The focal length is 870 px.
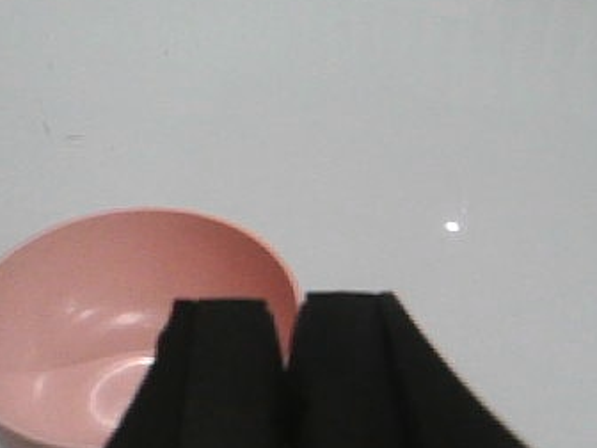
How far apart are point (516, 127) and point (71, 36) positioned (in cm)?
35.5

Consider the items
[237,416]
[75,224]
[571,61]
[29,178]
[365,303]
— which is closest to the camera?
[237,416]

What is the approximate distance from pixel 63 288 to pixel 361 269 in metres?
0.15

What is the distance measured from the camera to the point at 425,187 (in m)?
0.53

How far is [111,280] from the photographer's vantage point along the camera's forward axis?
0.41m

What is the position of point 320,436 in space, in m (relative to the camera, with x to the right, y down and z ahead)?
(0.002, 0.021, 0.092)

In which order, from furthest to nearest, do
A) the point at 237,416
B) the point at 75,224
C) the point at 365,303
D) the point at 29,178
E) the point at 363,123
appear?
the point at 363,123 > the point at 29,178 > the point at 75,224 > the point at 365,303 > the point at 237,416

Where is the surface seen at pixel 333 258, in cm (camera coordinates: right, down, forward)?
(1.8, 1.8, 47.1)

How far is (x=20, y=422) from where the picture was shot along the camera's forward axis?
1.186 ft

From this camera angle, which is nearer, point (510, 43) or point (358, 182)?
point (358, 182)

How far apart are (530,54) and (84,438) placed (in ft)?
1.56

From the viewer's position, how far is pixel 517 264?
1.557 ft

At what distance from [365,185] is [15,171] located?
21.4cm

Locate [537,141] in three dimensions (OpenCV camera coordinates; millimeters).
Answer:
(158, -55, 577)

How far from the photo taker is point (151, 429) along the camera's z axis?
0.09 metres

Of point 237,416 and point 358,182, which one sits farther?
point 358,182

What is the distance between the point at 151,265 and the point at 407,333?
32.1 centimetres

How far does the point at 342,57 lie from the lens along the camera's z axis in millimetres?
671

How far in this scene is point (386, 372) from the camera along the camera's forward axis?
0.10 m

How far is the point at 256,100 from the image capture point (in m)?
0.61

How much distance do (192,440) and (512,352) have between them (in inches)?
13.88

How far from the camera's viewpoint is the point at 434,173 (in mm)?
542

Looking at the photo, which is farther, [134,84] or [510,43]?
[510,43]
